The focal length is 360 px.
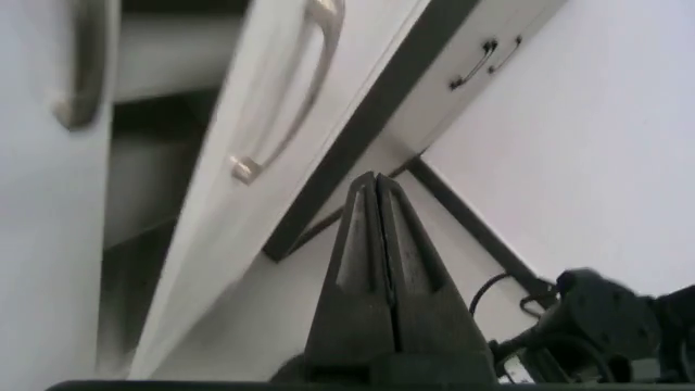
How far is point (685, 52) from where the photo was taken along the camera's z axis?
71.6 cm
